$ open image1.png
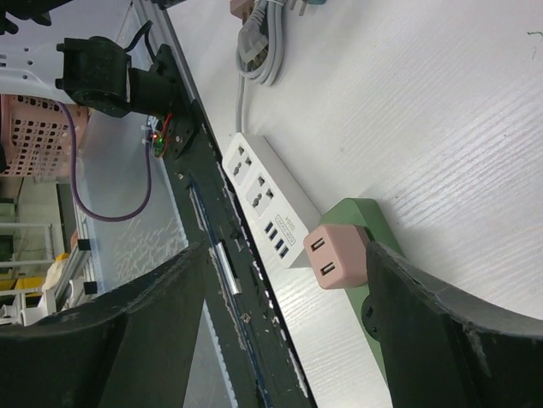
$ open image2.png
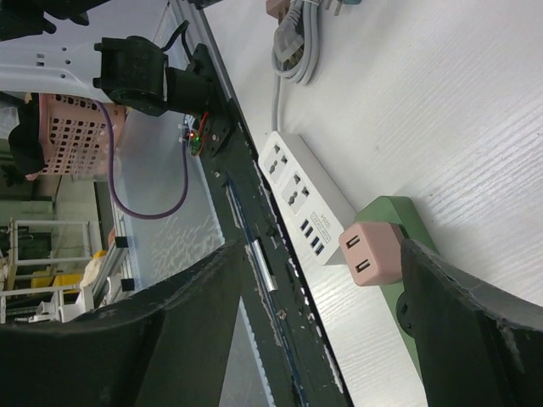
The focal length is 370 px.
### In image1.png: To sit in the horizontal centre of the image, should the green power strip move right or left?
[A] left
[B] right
[A] left

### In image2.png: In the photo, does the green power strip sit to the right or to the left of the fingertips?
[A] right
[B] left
[A] right

